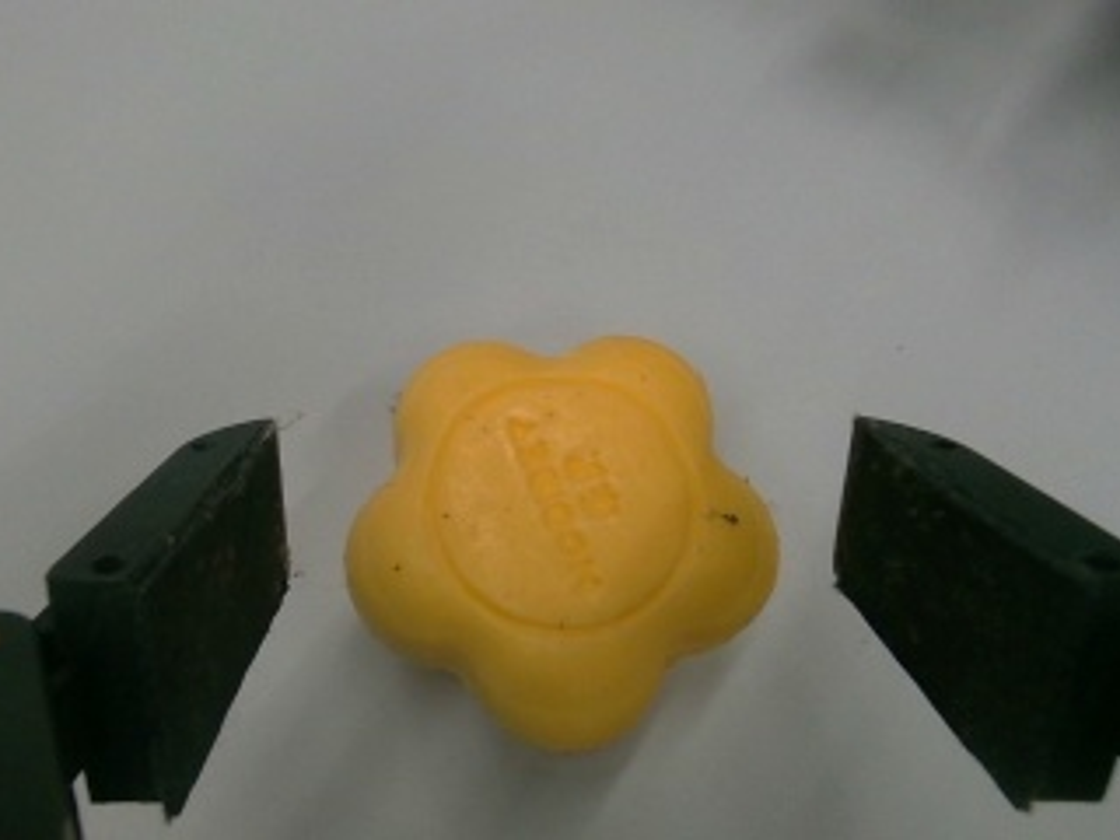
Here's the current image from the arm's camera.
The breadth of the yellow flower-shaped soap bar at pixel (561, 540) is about 60mm.
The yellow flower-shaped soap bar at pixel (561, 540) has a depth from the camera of 107mm.
